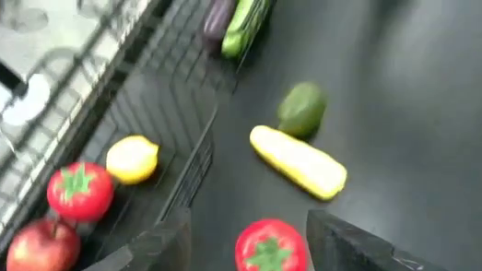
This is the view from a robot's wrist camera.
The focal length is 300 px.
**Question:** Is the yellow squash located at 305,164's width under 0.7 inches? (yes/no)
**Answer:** no

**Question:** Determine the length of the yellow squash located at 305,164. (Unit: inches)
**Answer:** about 4.8 inches

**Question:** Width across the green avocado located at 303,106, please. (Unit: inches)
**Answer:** about 1.9 inches

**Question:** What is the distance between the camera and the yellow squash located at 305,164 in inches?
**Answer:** about 12.7 inches

